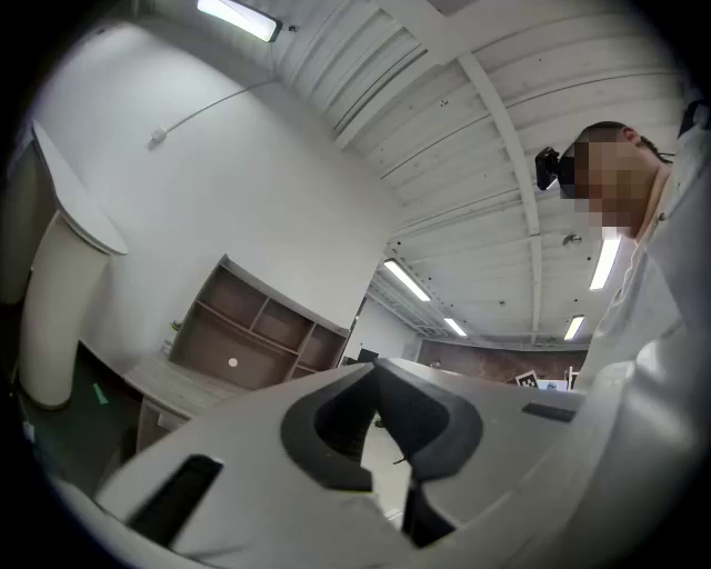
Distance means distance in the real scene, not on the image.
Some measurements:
**Question:** How long would a straight line from the spot at pixel <274, 157> to the spot at pixel <297, 332> be?
**Answer:** roughly 124.5 cm

**Question:** depth of the spot at pixel <341, 206>
**Answer:** roughly 131.5 cm

**Question:** Camera-to-spot at pixel <274, 157> range?
**Answer:** roughly 96.3 cm

**Question:** distance from the spot at pixel <226, 243> to the spot at pixel <329, 365>?
**Answer:** roughly 98.7 cm

